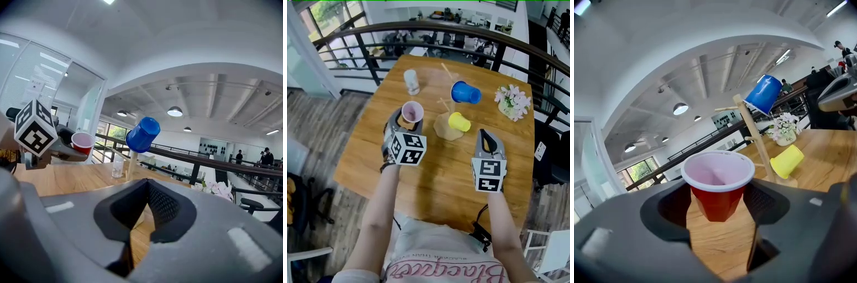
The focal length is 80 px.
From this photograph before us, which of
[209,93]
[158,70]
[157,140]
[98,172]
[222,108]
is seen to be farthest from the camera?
[157,140]

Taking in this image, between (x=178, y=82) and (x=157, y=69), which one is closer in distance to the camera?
(x=157, y=69)

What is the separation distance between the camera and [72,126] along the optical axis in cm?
155.4

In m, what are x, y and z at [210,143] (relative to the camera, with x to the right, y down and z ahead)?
(5.578, 0.208, 5.505)

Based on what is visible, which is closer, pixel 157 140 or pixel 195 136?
pixel 195 136

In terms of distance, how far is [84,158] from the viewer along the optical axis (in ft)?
0.697

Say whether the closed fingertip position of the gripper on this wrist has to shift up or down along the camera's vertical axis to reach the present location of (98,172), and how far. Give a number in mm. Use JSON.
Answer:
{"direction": "down", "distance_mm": 171}

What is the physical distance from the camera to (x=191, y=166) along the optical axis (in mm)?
5407

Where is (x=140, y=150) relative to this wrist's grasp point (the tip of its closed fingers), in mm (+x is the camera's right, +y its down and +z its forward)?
(-4, -27, 97)

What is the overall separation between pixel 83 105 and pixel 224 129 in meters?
7.447

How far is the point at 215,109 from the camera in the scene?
3.542 metres

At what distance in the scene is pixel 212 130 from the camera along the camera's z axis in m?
4.667

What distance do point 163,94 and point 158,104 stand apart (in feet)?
2.931

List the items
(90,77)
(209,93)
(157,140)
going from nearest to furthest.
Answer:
(90,77), (209,93), (157,140)

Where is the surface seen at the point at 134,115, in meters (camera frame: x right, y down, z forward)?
(-0.456, -1.532, 4.820)

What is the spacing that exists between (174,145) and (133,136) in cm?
680.2

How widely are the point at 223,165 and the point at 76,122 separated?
2504mm

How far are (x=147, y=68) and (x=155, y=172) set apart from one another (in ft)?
5.417

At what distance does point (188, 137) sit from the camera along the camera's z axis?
5805 mm

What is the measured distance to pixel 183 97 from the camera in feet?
11.482

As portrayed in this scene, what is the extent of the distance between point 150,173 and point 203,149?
7088mm

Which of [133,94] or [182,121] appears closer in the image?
[133,94]

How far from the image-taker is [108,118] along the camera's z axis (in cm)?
481.8

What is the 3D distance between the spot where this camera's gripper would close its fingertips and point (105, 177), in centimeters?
50.0

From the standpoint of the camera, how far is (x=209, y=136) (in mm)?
4766

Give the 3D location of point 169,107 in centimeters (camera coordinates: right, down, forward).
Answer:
(181.7, -219.3, 490.5)

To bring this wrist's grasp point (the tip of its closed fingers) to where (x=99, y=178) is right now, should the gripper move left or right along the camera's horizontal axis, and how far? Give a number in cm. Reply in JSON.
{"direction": "left", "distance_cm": 26.1}
